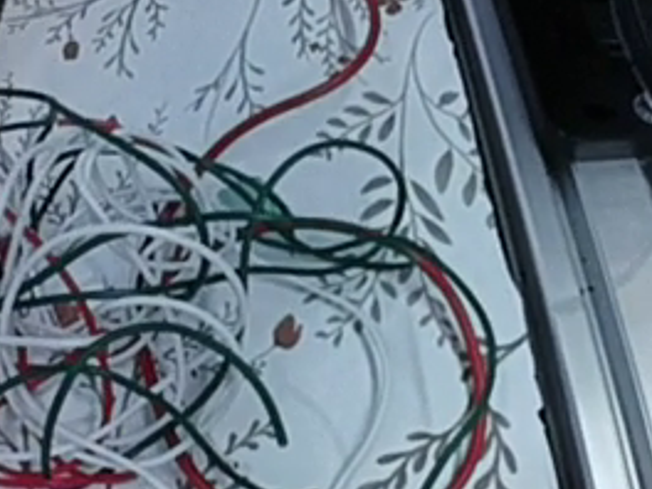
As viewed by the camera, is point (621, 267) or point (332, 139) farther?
point (332, 139)

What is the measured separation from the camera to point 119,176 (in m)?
0.233

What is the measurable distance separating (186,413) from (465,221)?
0.294 ft

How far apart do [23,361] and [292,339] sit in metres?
0.068

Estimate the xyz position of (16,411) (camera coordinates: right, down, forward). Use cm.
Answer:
(-7.7, 4.1, 19.7)

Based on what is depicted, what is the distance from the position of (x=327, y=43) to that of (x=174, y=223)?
0.078 metres

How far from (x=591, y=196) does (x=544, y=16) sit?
0.208ft

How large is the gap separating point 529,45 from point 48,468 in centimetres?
18.0

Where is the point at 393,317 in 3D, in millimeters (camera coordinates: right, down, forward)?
(17, 18, 211)

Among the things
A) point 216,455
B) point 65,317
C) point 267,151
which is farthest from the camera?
point 267,151

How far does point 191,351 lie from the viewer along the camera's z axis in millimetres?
205

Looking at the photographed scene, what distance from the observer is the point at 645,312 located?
21.0 cm

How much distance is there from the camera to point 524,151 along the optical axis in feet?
0.774

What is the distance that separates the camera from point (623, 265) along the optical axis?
0.217 m

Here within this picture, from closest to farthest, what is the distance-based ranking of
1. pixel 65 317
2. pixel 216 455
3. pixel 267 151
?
pixel 216 455 → pixel 65 317 → pixel 267 151

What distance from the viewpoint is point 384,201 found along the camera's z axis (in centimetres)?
22.8

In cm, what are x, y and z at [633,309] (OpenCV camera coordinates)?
(8.0, 1.7, 21.0)

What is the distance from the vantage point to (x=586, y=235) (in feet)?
0.731

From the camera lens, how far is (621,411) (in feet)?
0.645

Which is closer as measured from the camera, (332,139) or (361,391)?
(361,391)

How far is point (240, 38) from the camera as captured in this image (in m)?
0.259

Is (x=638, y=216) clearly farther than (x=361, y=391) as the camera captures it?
Yes
